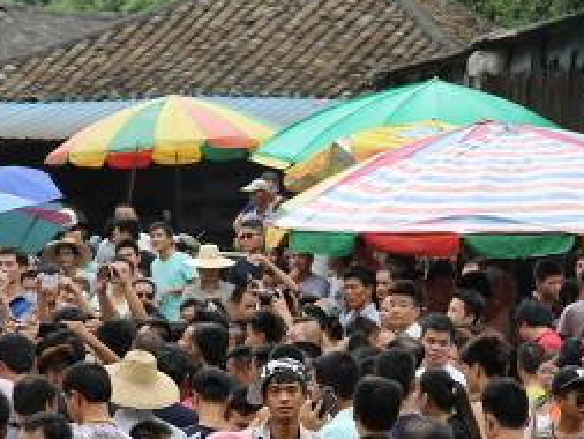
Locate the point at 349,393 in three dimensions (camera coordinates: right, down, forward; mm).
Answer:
(263, 795, 9694)

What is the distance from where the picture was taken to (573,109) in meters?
21.8

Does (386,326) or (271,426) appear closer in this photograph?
(271,426)

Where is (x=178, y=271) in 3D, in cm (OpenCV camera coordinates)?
(-84, 39, 1592)

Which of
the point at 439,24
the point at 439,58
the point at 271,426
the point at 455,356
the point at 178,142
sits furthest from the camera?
the point at 439,24

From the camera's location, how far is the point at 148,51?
31385mm

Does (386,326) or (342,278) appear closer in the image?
(386,326)

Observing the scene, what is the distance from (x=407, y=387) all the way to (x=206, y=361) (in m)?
1.65

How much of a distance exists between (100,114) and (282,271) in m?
12.9

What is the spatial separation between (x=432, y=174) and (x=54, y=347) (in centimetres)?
341

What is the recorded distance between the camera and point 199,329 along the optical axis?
1090 centimetres

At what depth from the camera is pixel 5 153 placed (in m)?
30.3

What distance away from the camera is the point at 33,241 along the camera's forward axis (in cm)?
1866

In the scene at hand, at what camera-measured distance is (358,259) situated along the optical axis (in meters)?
16.9

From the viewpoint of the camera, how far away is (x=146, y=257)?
55.4 feet

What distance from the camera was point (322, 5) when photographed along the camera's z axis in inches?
1273

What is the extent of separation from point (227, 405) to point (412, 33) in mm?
21942

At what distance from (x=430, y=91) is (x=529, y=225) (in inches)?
246

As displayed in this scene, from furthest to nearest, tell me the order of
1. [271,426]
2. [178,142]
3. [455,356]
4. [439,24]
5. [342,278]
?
[439,24], [178,142], [342,278], [455,356], [271,426]

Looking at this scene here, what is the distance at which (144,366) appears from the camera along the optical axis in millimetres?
9492

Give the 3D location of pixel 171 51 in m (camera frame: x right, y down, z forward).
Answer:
(-1.74, -2.43, 31.16)

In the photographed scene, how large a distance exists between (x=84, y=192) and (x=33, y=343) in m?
19.0

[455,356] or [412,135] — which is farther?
[412,135]
